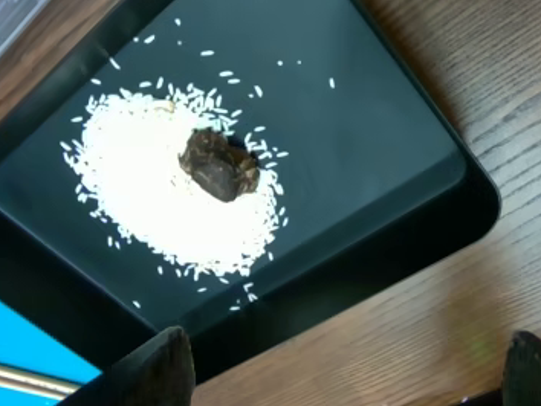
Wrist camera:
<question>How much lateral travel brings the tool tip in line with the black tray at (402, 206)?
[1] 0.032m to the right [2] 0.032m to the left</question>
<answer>[1]</answer>
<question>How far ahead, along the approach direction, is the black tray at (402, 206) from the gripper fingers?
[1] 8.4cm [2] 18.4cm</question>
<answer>[2]</answer>
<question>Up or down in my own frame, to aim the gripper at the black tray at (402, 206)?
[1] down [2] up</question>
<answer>[1]</answer>
